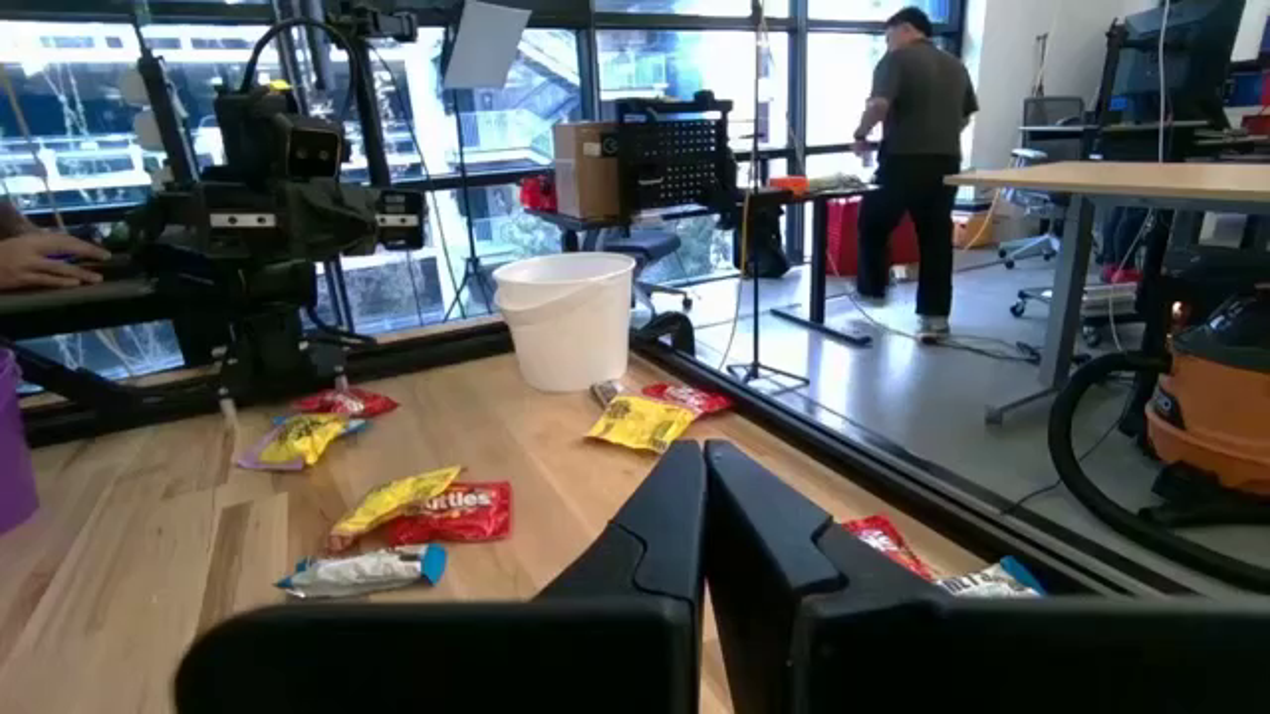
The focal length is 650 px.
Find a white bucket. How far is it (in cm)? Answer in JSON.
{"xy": [562, 298], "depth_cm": 60.0}
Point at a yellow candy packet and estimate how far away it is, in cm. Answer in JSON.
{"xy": [641, 425], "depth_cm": 53.9}
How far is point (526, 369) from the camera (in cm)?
65.2
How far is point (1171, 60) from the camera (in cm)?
255.0
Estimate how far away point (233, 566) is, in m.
0.405
